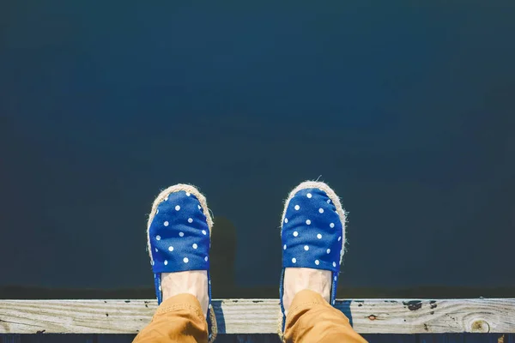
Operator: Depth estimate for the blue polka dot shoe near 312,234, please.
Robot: roughly 28.7 inches
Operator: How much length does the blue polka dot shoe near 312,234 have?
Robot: roughly 9.3 inches
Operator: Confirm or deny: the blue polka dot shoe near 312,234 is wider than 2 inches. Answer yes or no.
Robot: yes
